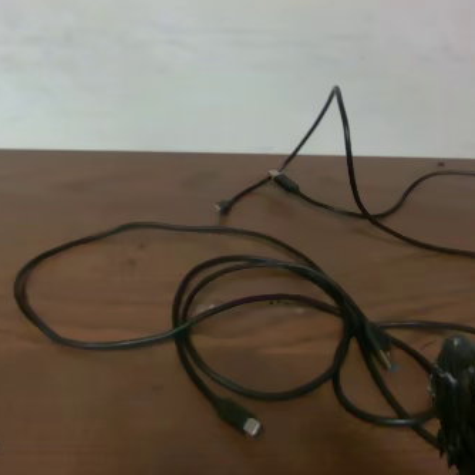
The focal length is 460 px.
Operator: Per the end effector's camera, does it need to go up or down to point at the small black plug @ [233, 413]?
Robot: down
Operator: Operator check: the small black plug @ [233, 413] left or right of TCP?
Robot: right
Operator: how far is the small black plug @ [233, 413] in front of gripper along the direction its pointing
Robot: 12.5 centimetres
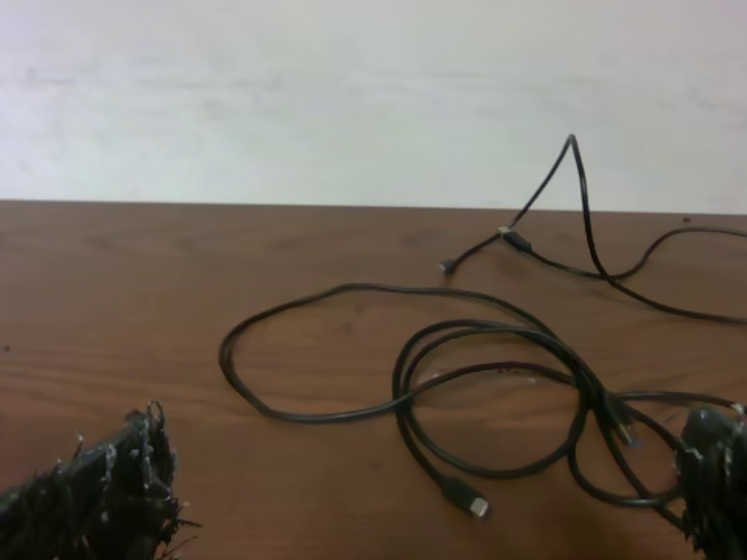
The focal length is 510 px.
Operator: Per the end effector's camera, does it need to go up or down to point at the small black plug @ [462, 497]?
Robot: down
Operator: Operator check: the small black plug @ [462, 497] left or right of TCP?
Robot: right
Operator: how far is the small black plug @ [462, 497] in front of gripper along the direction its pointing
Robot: 12.2 centimetres
